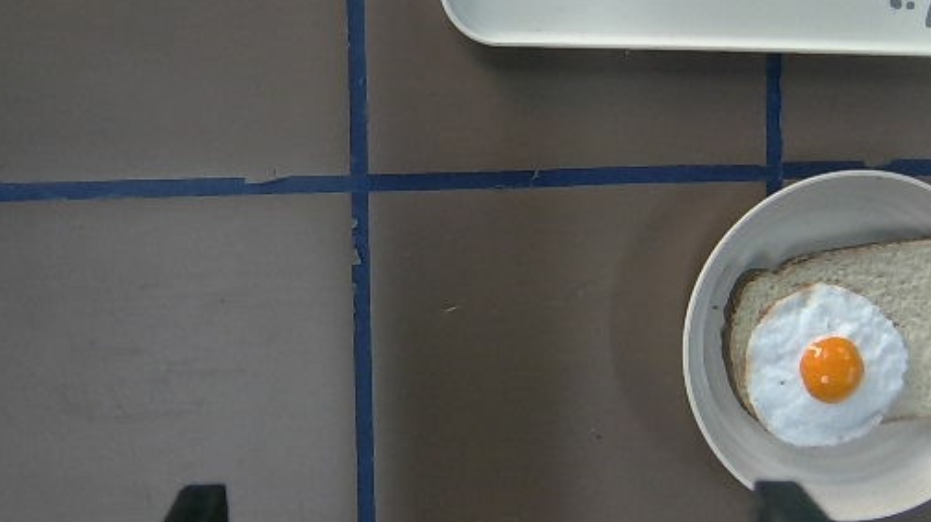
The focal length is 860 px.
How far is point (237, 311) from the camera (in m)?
0.485
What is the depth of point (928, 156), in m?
0.501
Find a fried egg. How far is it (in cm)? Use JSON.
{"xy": [828, 360], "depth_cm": 47.1}
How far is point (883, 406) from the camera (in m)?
0.479
